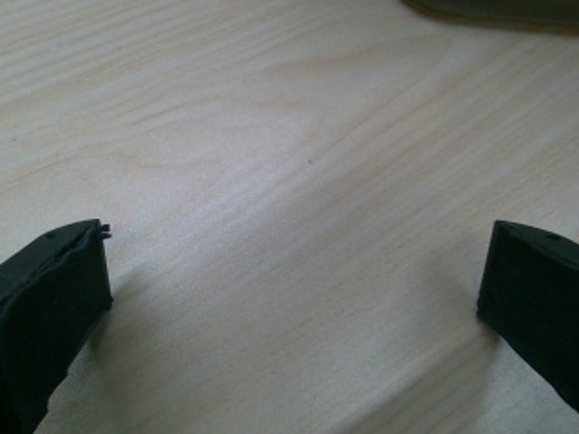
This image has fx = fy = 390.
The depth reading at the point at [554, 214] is 11.5 cm.
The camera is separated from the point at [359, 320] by 9.7 cm.
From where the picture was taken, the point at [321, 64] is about 13.6 cm away.
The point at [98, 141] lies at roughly 11.6 cm from the camera.
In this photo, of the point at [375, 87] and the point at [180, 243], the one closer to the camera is the point at [180, 243].
